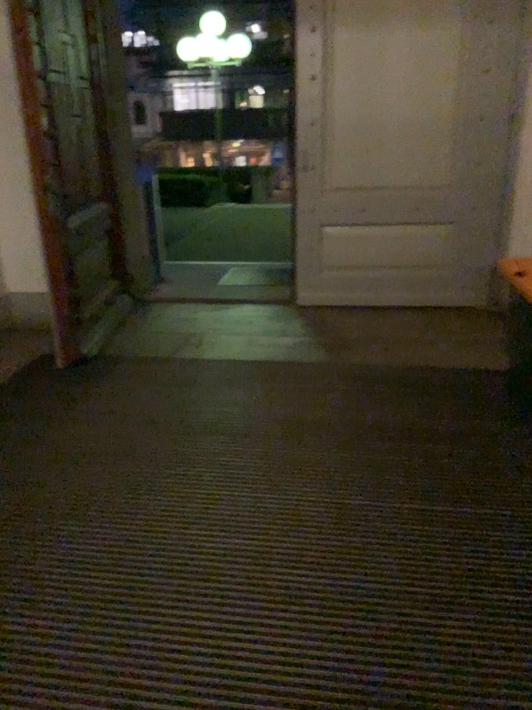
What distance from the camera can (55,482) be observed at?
2492mm

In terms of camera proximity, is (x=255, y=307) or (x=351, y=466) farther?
(x=255, y=307)

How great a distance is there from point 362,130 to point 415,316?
1421 mm

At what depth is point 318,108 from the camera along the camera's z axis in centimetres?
433

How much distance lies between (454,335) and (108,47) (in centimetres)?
358

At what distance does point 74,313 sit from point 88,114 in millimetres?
1533

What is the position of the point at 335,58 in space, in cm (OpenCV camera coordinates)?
(50, -204, 421)

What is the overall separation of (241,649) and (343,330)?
2785 mm

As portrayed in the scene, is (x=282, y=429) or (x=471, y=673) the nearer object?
(x=471, y=673)

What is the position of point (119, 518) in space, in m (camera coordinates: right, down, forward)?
(-0.55, 0.65, 2.26)

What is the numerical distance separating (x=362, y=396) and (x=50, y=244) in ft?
6.61

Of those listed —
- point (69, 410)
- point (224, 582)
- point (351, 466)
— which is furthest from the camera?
point (69, 410)

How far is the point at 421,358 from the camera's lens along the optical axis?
3.70 metres

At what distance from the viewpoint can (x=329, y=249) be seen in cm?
466

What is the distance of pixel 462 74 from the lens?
4.12 m

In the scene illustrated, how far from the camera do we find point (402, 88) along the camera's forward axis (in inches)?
166

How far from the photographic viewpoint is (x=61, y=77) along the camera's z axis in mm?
3814

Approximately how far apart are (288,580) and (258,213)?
3391 mm

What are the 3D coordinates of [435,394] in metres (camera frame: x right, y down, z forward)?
(0.92, 0.25, 3.23)

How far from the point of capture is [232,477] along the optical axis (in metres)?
2.53

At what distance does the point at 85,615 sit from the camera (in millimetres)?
1818

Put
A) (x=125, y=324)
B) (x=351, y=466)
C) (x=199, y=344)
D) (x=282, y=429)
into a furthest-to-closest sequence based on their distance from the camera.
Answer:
(x=125, y=324) → (x=199, y=344) → (x=282, y=429) → (x=351, y=466)

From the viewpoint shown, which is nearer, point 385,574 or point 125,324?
point 385,574
